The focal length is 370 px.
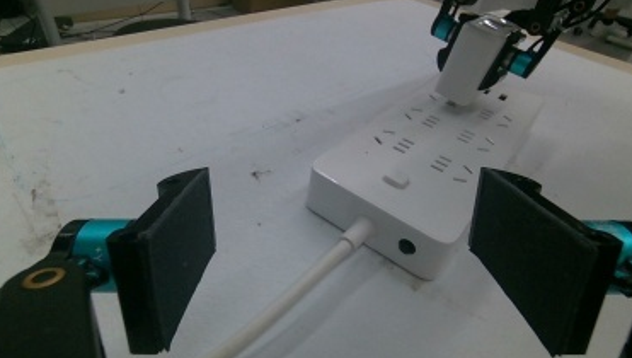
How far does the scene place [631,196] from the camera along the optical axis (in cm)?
26.6

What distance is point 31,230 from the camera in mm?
188

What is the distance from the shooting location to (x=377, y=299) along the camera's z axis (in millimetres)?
179

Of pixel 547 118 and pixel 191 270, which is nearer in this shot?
pixel 191 270

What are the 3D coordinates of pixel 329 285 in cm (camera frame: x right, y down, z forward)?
(0.7, 5.3, 18.2)

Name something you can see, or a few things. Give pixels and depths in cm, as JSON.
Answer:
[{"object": "charger", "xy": [471, 63], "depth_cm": 24.8}]

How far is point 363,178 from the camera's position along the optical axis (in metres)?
0.202

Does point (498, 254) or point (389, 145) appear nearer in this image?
point (498, 254)

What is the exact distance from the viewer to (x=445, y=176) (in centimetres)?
21.2

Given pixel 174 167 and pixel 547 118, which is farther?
pixel 547 118

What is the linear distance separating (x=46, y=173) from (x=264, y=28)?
1.029 feet

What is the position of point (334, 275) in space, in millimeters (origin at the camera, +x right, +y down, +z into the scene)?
(9, 49, 188)

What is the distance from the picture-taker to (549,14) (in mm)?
230

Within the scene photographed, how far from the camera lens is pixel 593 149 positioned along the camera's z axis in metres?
0.313

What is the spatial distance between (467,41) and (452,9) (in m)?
0.039

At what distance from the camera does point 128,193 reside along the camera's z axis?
0.217 meters

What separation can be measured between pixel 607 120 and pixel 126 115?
1.418 ft

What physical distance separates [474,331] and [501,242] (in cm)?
9.9
